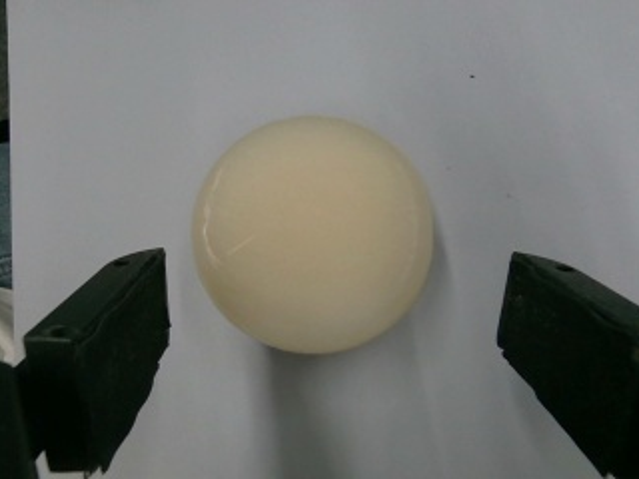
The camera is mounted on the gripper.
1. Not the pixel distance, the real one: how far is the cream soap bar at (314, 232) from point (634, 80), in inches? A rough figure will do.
5 in
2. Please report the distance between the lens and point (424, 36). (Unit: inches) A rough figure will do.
6 in
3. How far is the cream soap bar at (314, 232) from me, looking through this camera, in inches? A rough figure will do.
4 in
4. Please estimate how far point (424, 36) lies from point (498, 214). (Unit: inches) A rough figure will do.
3 in
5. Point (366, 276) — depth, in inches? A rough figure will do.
4 in
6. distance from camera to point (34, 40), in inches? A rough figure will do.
6 in
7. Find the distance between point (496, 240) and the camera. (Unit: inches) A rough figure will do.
6 in
